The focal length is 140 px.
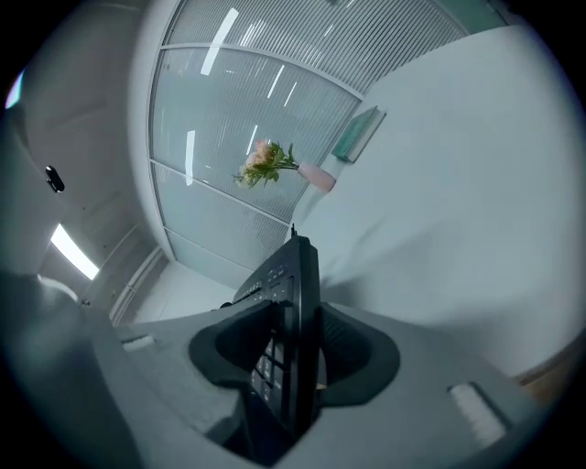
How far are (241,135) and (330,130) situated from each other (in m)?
0.539

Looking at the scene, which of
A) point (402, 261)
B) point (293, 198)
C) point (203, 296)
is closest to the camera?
point (402, 261)

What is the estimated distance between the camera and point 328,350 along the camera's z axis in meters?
0.077

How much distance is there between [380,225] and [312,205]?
37.8 centimetres

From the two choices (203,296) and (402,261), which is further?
(203,296)

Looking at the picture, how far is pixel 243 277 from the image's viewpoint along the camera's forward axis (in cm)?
176.6

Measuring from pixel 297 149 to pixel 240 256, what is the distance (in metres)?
1.204

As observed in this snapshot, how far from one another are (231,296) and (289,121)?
2421mm

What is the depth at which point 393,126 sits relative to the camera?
0.208 meters

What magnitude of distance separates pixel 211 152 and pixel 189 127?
0.857 feet

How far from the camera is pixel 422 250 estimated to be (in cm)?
10.0

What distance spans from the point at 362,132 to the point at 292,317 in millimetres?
406

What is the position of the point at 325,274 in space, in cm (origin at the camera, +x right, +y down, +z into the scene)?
(5.7, 7.6, 24.1)

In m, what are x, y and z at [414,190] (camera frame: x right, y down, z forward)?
(0.143, -0.050, 0.130)

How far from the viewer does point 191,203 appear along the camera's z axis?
109.3cm

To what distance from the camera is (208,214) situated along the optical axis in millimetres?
1152

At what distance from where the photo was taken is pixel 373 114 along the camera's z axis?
256 millimetres

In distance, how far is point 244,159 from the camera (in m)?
0.831

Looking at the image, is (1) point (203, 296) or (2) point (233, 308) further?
(1) point (203, 296)

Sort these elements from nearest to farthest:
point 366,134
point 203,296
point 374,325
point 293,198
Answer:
point 374,325
point 366,134
point 293,198
point 203,296

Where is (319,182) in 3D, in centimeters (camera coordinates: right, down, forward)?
(7.5, -14.7, 39.4)

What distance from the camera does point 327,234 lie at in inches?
12.04

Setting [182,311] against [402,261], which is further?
[182,311]
